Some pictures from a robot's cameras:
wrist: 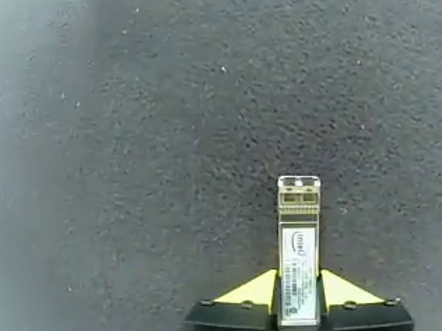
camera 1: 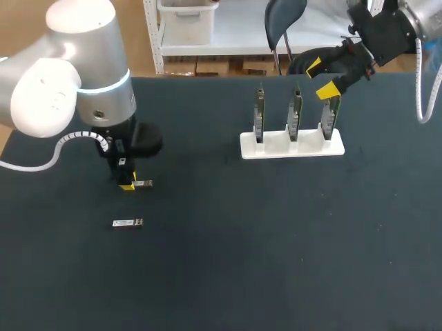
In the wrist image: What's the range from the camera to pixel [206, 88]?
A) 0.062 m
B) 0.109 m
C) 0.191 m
B)
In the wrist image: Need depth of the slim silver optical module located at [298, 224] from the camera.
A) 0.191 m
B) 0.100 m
B)
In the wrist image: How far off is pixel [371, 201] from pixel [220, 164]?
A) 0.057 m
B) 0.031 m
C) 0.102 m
A)
